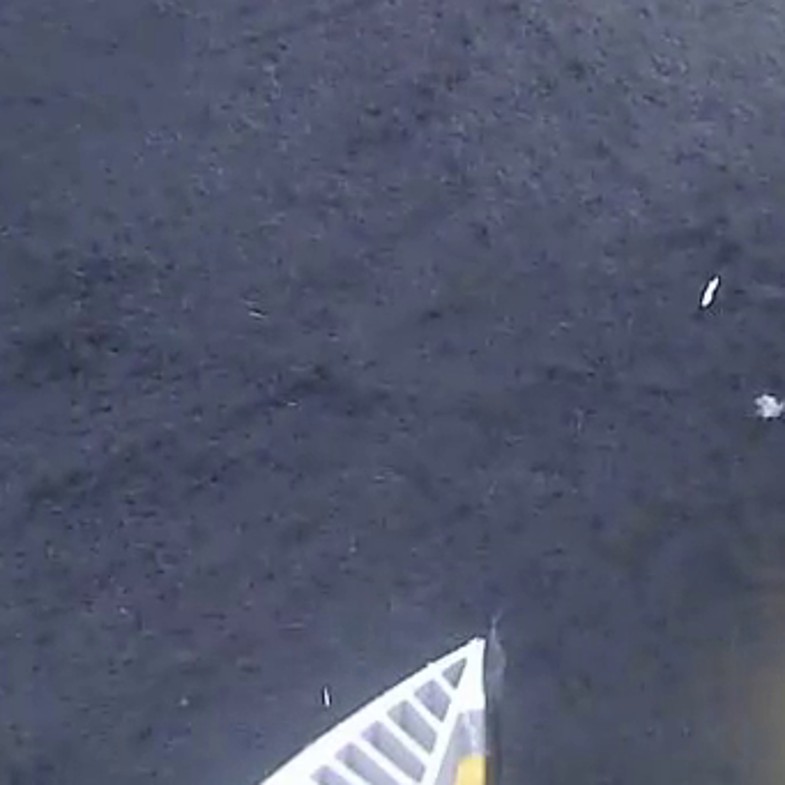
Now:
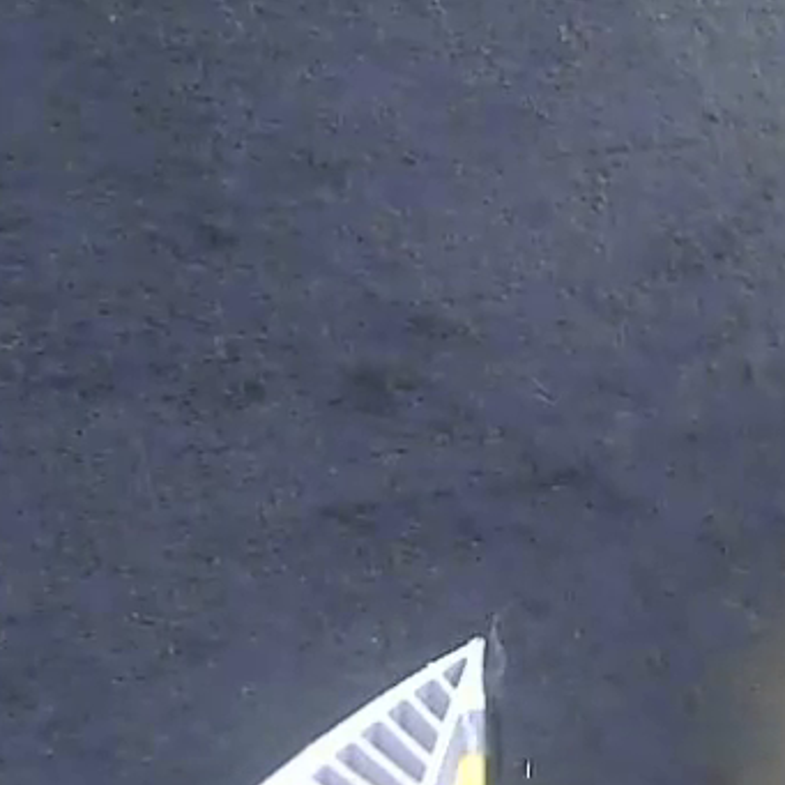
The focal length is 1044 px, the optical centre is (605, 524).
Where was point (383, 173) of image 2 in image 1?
[12, 122]
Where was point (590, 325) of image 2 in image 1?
[291, 225]
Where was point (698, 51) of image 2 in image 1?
out of view
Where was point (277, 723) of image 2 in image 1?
[32, 723]
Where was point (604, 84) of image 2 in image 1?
out of view
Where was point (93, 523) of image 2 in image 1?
out of view
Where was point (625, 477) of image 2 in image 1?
[368, 374]
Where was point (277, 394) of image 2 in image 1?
out of view
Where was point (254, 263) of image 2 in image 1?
out of view
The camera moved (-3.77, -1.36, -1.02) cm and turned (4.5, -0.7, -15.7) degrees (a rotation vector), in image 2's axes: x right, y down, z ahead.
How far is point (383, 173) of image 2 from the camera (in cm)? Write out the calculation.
Same point in image 1: (12, 122)
Lens distortion: small
Corrected for the turn = (12, 122) rotated by (-4.5, 0.7, 15.7) degrees = (162, 78)
Parallax in x = 162 − 383 = -221 px
Pixels from centre = 162 − 605 = -443 px
Depth = (focal length × move right − pixels from centre × move ahead) / parallax = (1044 × (-3.77) − (-443) × (-1.02)) / (-221) = (-3935.88 − 451.86) / (-221) = -4387.74 / (-221) = 19.9 cm
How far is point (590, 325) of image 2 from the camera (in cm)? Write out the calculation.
Same point in image 1: (291, 225)
Lens distortion: small
Corrected for the turn = (291, 225) rotated by (-4.5, 0.7, 15.7) degrees = (391, 242)
Parallax in x = 391 − 590 = -199 px
Pixels from centre = 391 − 605 = -214 px
Depth = (focal length × move right − pixels from centre × move ahead) / parallax = (1044 × (-3.77) − (-214) × (-1.02)) / (-199) = (-3935.88 − 218.28) / (-199) = -4154.16 / (-199) = 20.9 cm
